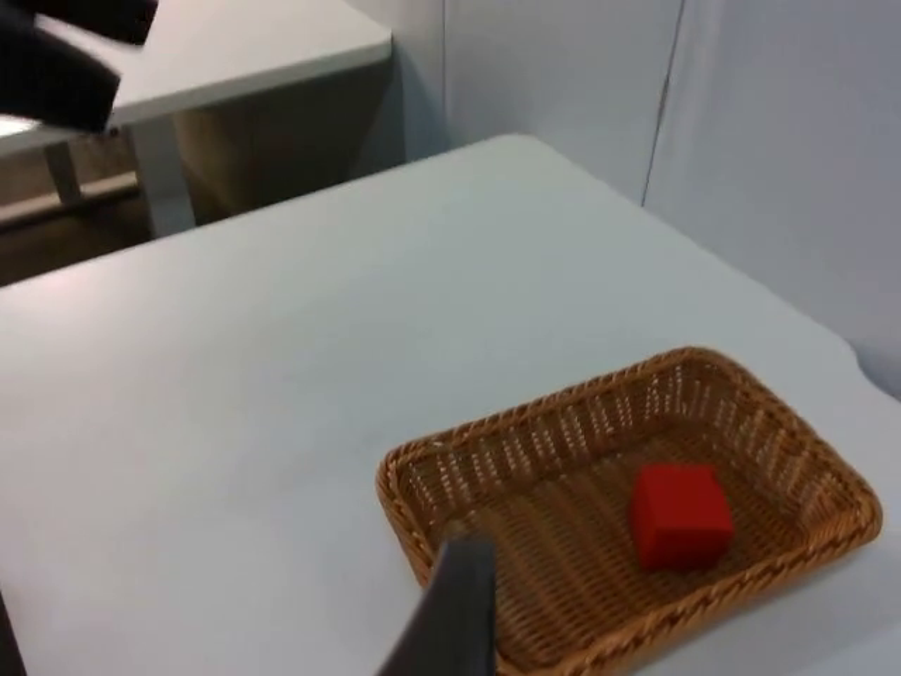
How far should the jaws open to grab the red block? A rough figure will do.
Roughly 65 millimetres.
Please report the distance between the lens and the red block. A rough figure will do.
Roughly 536 millimetres.
At what distance from the camera does the basket appear? A rough figure will do.
Roughly 625 millimetres.
